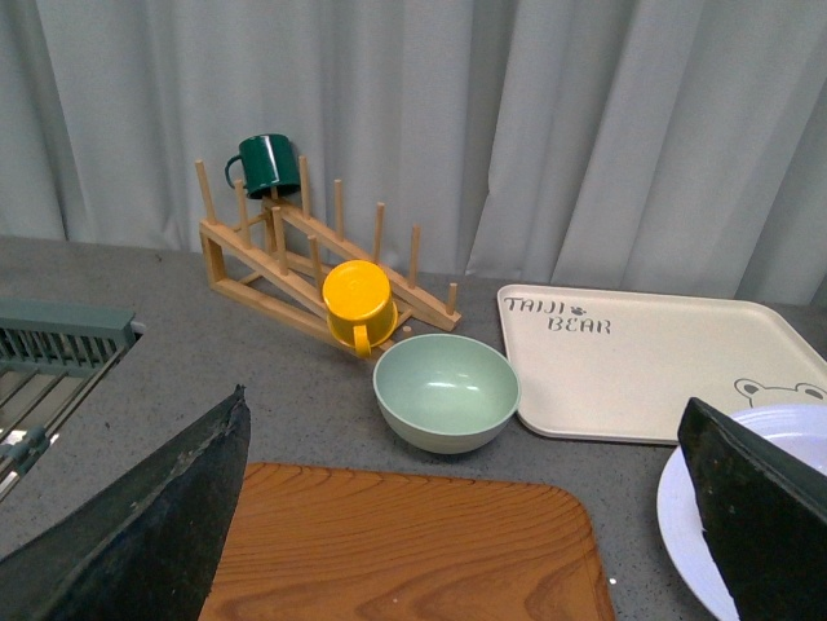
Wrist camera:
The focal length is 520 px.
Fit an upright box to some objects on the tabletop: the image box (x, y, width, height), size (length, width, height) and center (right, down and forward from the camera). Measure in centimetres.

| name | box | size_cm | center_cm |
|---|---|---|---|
| green bowl | [373, 334, 148, 120] | [13.8, 13.3, 5.6] | [3.2, 8.6, 49.2] |

